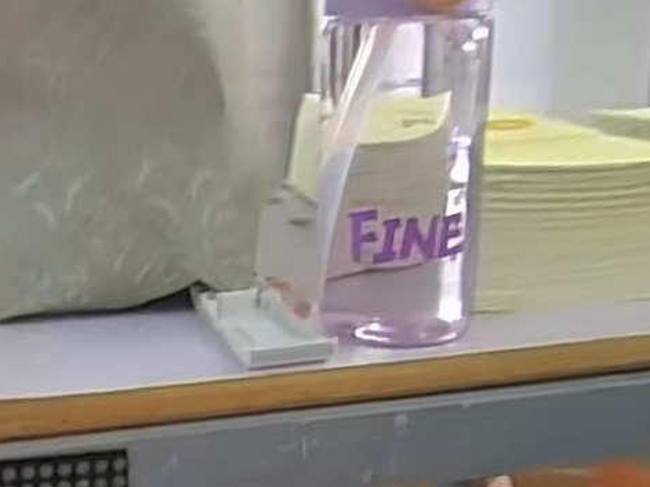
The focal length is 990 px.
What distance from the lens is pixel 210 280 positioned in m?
0.490

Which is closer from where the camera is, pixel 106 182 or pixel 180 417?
pixel 180 417

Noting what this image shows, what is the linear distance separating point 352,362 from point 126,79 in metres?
0.171

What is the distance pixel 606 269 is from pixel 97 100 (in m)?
0.262

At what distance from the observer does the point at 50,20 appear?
47.4cm

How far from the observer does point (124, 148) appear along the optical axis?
46.0 centimetres

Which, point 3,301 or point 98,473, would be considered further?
point 3,301

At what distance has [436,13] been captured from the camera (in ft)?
1.314

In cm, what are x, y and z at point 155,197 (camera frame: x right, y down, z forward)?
(-7.9, -2.1, 46.1)

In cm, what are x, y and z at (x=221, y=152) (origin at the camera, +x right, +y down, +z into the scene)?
(-5.1, -4.4, 48.8)

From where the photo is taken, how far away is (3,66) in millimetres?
483

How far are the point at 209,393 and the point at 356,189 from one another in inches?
4.89

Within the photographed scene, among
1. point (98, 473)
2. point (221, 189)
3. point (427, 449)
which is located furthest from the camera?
point (221, 189)

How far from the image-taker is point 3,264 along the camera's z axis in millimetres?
473

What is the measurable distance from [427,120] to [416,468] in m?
0.150

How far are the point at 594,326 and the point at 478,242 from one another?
9.8cm

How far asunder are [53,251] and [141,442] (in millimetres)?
119

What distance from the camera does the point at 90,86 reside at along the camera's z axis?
1.542 feet

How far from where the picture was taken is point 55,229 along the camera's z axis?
0.459 m

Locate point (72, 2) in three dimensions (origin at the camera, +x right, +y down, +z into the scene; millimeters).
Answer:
(-120, -114, 470)

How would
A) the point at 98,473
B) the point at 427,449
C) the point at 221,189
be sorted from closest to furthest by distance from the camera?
the point at 98,473 → the point at 427,449 → the point at 221,189

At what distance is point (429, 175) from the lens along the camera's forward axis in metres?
0.435
